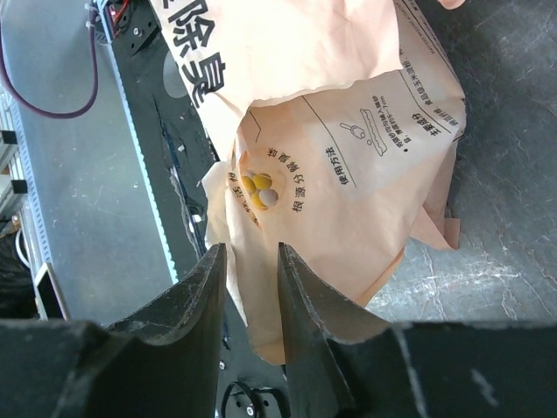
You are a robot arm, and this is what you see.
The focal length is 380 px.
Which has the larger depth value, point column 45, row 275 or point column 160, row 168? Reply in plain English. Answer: Point column 45, row 275, it's more distant.
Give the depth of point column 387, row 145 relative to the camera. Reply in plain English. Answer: About 0.18 m from the camera.
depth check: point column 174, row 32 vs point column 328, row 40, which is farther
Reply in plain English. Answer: It would be point column 174, row 32.
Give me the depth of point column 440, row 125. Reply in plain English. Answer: 0.18 m.
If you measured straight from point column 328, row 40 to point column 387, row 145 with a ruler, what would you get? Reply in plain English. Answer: About 0.05 m, straight-line.
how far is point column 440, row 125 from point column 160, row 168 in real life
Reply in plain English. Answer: Estimated: 0.34 m.
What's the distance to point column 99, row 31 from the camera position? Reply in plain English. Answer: The depth is 0.51 m.
